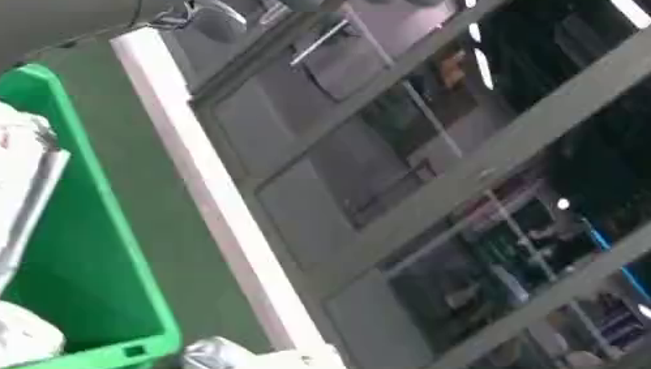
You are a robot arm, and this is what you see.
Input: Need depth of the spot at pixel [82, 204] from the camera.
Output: ~42.9 centimeters
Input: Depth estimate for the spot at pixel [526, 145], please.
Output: ~219.9 centimeters
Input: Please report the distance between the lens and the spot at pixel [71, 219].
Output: ~42.9 centimeters
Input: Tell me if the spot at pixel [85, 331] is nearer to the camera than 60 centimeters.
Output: Yes
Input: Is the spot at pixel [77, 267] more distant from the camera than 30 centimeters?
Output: Yes
